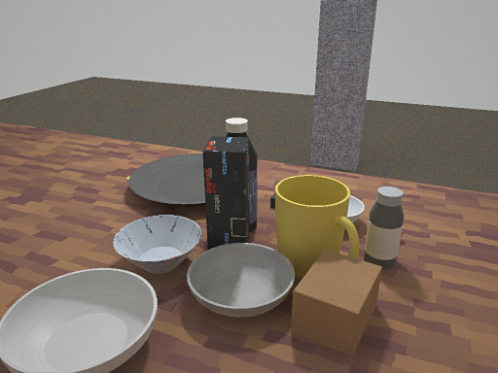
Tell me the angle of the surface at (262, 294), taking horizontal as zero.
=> 0°
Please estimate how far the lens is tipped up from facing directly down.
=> 65°
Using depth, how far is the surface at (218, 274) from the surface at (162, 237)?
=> 11 centimetres
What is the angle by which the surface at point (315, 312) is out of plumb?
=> 0°
